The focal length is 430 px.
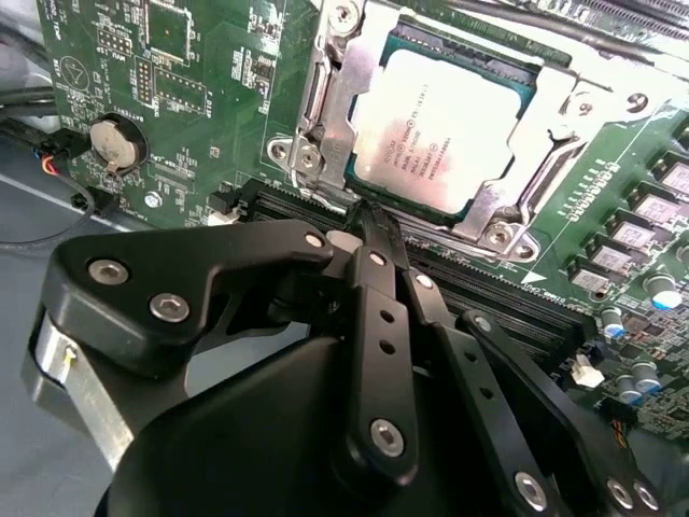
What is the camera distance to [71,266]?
0.230 feet

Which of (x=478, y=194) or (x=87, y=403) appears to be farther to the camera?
(x=478, y=194)

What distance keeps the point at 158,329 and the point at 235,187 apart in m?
0.111

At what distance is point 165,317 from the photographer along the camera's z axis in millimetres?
71

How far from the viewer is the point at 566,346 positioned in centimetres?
16.1

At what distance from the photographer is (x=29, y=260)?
0.170 meters

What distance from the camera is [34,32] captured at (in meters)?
0.175

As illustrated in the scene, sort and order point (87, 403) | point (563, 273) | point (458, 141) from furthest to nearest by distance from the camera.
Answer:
point (563, 273) → point (458, 141) → point (87, 403)

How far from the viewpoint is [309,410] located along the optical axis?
0.072 metres

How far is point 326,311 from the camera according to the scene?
0.115 m

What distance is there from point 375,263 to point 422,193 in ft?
0.116

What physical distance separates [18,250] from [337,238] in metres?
0.136

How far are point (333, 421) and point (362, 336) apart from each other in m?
0.018

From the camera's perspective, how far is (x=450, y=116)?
0.403 ft

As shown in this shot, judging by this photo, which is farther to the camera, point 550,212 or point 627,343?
point 627,343

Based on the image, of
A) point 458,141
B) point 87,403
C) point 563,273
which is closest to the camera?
point 87,403

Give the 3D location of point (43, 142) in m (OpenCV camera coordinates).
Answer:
(-0.118, -0.044, 0.166)

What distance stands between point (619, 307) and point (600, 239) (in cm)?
3.4

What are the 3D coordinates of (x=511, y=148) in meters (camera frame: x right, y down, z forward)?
(0.050, -0.031, 0.125)

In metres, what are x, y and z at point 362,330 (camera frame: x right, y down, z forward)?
(0.004, 0.015, 0.086)

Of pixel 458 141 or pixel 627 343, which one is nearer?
pixel 458 141

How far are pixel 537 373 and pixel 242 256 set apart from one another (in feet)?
0.261

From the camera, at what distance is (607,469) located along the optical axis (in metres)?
0.085
